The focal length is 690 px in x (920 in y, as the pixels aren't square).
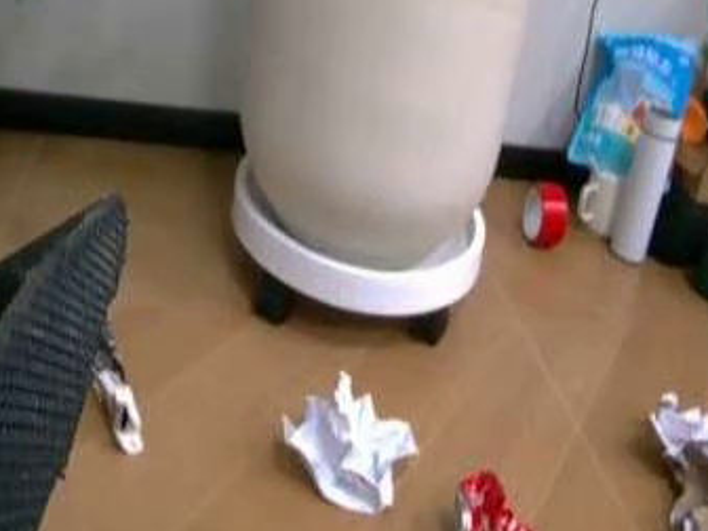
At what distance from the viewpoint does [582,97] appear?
1.477 m

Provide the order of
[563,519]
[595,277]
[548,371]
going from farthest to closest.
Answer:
1. [595,277]
2. [548,371]
3. [563,519]

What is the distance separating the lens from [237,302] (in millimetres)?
997

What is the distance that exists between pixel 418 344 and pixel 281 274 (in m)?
0.220

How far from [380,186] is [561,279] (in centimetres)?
51.0

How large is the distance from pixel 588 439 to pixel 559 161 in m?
0.716

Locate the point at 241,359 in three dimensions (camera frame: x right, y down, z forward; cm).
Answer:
(-15.1, 9.2, 90.7)

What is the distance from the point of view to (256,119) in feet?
3.057

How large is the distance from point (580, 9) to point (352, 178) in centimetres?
80.3

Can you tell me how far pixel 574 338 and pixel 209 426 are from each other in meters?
0.599

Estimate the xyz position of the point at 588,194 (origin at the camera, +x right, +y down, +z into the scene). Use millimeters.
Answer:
(469, -107, 1360)

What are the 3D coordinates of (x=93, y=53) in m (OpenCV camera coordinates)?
(-0.491, -0.299, 1.250)

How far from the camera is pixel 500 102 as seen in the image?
2.919 ft

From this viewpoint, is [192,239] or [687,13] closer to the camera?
[192,239]

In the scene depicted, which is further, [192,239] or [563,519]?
[192,239]

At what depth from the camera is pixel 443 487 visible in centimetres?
81.7

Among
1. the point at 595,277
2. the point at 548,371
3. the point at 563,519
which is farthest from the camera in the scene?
the point at 595,277

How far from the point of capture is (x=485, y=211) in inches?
53.91

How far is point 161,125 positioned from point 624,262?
0.924m

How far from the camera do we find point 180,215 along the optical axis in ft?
3.755

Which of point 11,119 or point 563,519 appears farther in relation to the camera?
point 11,119

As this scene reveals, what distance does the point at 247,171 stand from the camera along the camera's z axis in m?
1.046

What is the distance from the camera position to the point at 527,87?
1.456m
